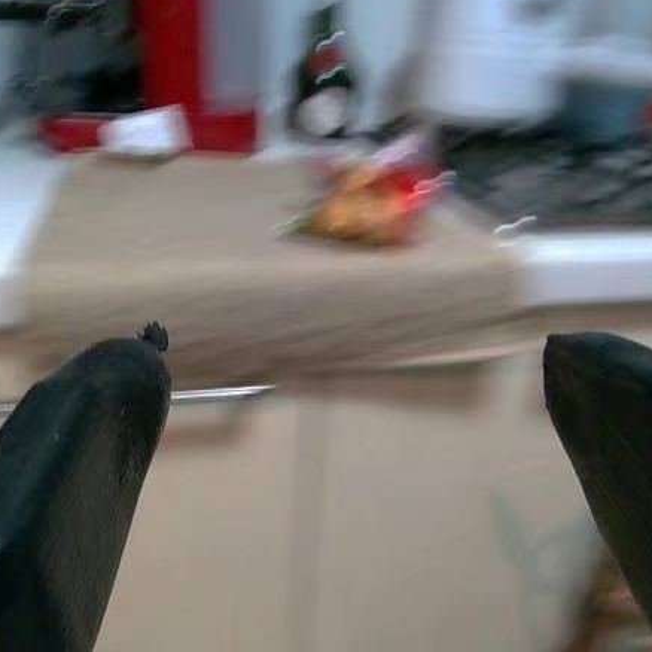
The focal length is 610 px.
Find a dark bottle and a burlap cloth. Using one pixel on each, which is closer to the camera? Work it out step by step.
Dark bottle: pixel (323, 93), depth ~ 77.0 cm
Burlap cloth: pixel (171, 243), depth ~ 40.4 cm
Comparison: 40.4 < 77.0
Answer: burlap cloth
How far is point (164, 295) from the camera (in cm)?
36.8
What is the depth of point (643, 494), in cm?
7.3
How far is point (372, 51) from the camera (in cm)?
85.1
